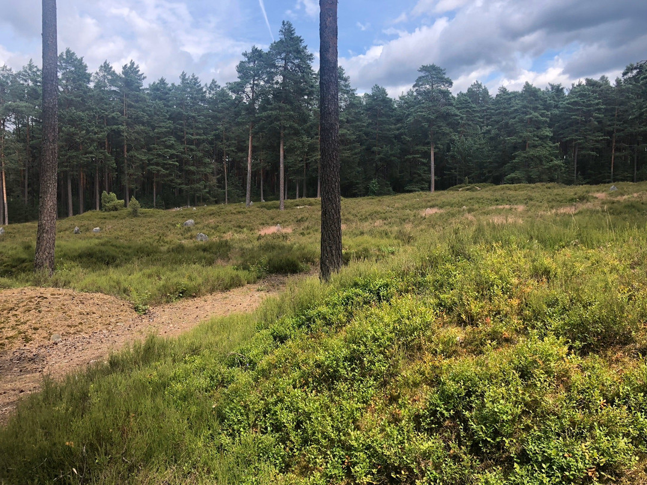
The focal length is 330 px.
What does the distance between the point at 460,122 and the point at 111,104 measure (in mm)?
48575

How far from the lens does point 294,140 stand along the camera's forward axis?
3240 cm

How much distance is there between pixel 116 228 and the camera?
73.7 feet

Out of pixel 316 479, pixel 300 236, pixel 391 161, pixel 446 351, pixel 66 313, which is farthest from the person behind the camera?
pixel 391 161

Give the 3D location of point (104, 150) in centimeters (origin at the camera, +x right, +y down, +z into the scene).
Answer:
(-2763, -1159, 4129)

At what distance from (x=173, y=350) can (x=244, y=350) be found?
123 cm

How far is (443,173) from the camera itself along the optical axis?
58.7m

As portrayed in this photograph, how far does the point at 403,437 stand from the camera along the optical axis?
252 centimetres

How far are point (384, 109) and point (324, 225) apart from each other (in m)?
50.8

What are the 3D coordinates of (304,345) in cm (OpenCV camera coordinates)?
(-23, 130, 414)

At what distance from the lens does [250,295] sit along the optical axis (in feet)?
27.3

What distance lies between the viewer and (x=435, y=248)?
5892 mm

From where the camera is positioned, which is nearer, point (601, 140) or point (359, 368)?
point (359, 368)

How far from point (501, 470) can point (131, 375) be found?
4.04m

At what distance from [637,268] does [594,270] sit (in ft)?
1.47

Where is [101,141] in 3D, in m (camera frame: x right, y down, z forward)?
(-30.89, -14.08, 45.41)

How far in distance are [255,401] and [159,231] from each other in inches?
795

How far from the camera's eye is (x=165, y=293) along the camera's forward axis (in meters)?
8.47

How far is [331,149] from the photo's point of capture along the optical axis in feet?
23.5

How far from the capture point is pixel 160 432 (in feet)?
9.65

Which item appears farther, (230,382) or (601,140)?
(601,140)

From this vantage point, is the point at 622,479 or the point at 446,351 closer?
the point at 622,479

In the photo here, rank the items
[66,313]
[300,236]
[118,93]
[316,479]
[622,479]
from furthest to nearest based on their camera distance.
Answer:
1. [118,93]
2. [300,236]
3. [66,313]
4. [316,479]
5. [622,479]
